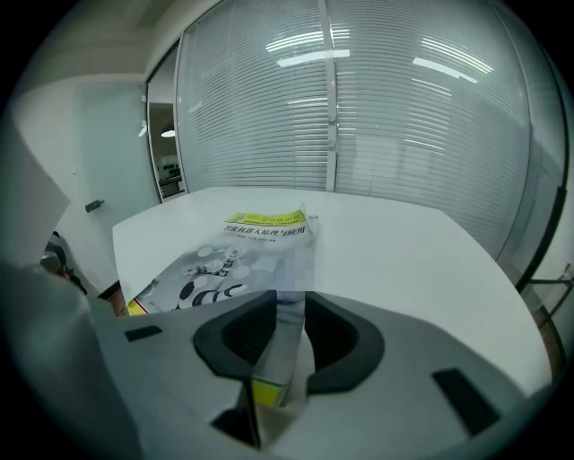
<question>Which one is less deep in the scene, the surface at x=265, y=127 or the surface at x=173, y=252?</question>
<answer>The surface at x=173, y=252</answer>
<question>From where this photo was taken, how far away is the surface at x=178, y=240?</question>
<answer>9.4 inches</answer>
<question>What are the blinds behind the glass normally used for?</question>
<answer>They are used to block light and give privacy.</answer>
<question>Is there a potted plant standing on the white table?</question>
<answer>No, there isn't.</answer>
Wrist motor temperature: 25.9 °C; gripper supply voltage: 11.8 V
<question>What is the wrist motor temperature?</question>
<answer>The wrist motor temperature is 25.9 °C.</answer>
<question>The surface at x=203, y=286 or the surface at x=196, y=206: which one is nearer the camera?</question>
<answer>The surface at x=203, y=286</answer>
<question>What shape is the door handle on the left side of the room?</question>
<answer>The door handle is a short, narrow bar.</answer>
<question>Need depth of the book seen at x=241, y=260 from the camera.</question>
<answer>6.4 inches</answer>
